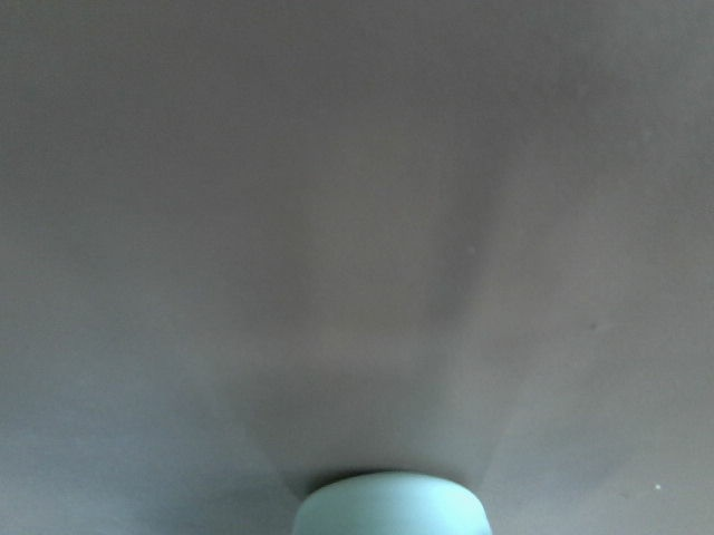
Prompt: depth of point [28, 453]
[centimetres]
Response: 13.3 cm or so.

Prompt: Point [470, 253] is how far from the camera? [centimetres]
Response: I'd estimate 8.3 cm.

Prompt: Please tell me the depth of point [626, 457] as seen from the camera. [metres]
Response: 0.141 m, roughly.

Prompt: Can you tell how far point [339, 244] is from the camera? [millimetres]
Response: Roughly 81 mm from the viewpoint.

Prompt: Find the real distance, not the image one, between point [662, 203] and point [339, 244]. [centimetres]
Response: About 4.9 cm, straight-line.

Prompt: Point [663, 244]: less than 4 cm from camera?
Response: No.

